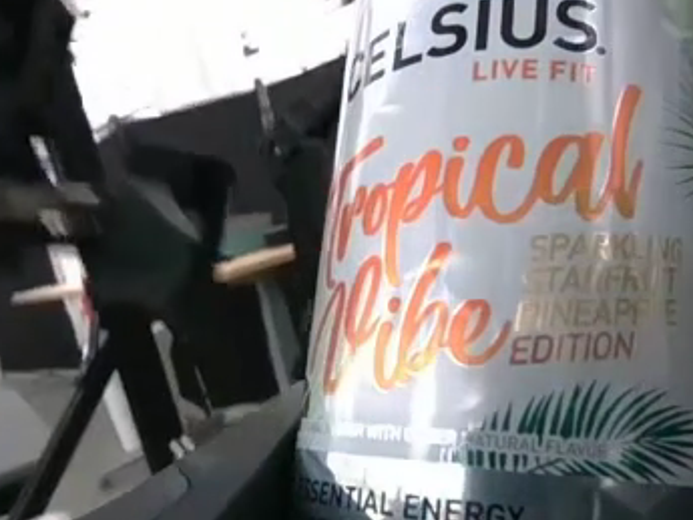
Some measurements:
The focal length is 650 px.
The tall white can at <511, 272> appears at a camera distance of 68 millimetres.
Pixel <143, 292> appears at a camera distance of 226 millimetres.
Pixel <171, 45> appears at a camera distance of 3852 millimetres.
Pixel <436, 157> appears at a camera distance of 75 millimetres.
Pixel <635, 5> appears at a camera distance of 75 millimetres.
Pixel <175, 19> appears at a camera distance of 3856 millimetres.
